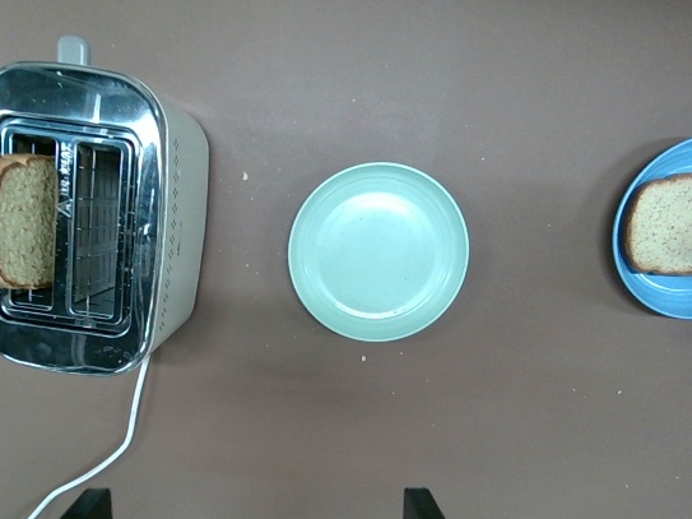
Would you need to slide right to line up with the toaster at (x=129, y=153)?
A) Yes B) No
B
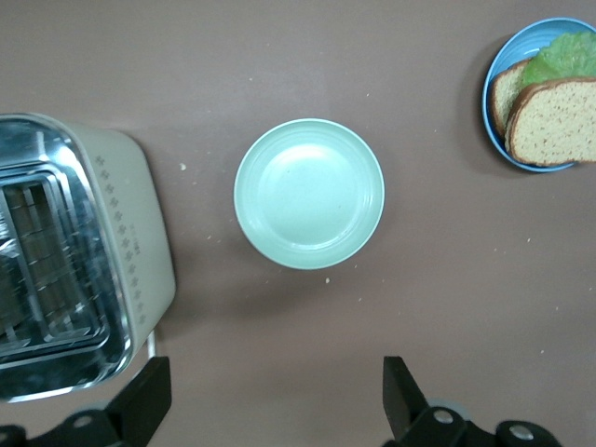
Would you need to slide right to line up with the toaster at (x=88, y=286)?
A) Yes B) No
B
